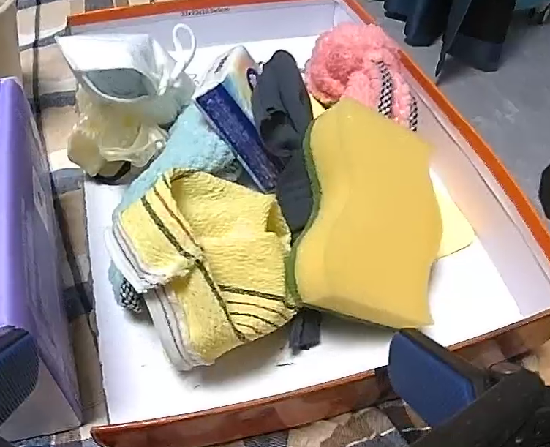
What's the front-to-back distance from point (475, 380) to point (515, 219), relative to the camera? Something like 18.9 cm.
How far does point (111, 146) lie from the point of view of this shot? 29.4 cm or so.
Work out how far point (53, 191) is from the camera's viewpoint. Approximately 31.4 cm.
